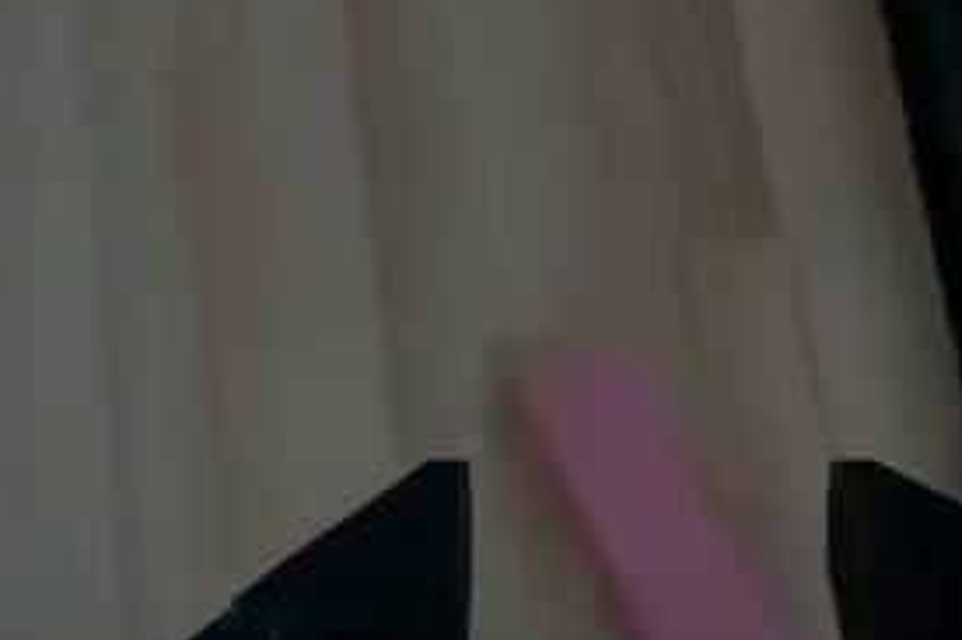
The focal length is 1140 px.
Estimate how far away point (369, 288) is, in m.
0.247
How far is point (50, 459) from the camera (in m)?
0.226
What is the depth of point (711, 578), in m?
0.238
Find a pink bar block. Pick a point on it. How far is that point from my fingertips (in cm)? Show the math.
Where the fingertips would meet: at (661, 509), depth ≈ 10.9 cm
Pink bar block: at (704, 620), depth ≈ 23.6 cm
Forward = object depth - fingertip depth = 23.6 - 10.9 = 12.7 cm
Right of the fingertips ≈ 2.1 cm
Down from the fingertips ≈ 4.5 cm
Distance = sqrt(forward^2 + right^2 + down^2) = sqrt(12.7^2 + 2.1^2 + 4.5^2) = 13.6 cm
